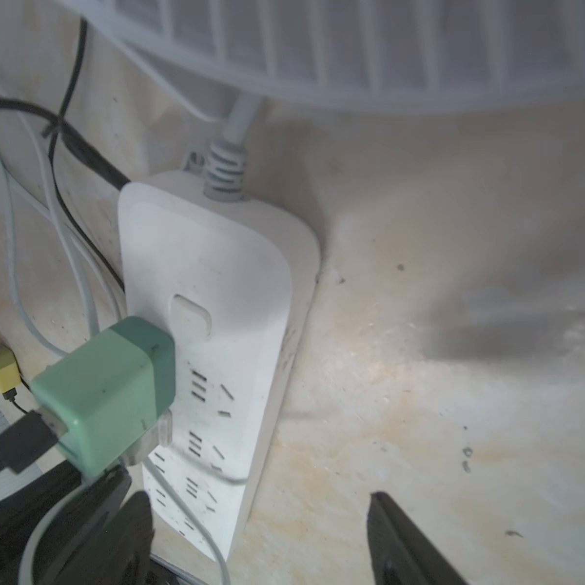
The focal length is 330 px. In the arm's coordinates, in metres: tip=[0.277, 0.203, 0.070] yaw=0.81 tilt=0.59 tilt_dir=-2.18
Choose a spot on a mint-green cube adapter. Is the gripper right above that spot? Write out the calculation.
Mint-green cube adapter: at (108, 386)
Where the gripper would land: (339, 374)
Error right in the picture ≈ -0.059 m
Error up in the picture ≈ 0.011 m (measured in the arm's xy plane; from this camera angle, the point appears below the landing spot)
Picture right, in the arm's axes = (cos(yaw), sin(yaw)) = (cos(0.81), sin(0.81)) = (0.689, 0.724)
Picture up, in the arm's axes = (-sin(yaw), cos(yaw)) = (-0.724, 0.689)
Move = error right * picture right + error up * picture up = -0.059 * (0.689, 0.724) + 0.011 * (-0.724, 0.689) = (-0.049, -0.035) m
Goal = tip + move = (0.277, 0.203) + (-0.049, -0.035) = (0.228, 0.168) m
Distance to move = sqrt((-0.049)^2 + (-0.035)^2) = 0.060 m
Lined up (within 0.02 m)? 0.060 >= 0.02, so no
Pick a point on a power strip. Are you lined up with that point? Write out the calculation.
Power strip: at (219, 263)
Where the gripper would land: (339, 374)
Error right in the picture ≈ -0.033 m
Error up in the picture ≈ 0.050 m
Picture right, in the arm's axes = (cos(yaw), sin(yaw)) = (cos(0.81), sin(0.81)) = (0.689, 0.724)
Picture up, in the arm's axes = (-sin(yaw), cos(yaw)) = (-0.724, 0.689)
Move = error right * picture right + error up * picture up = -0.033 * (0.689, 0.724) + 0.050 * (-0.724, 0.689) = (-0.059, 0.011) m
Goal = tip + move = (0.277, 0.203) + (-0.059, 0.011) = (0.218, 0.214) m
Distance to move = sqrt((-0.059)^2 + 0.011^2) = 0.060 m
Lined up (within 0.02 m)? 0.060 >= 0.02, so no
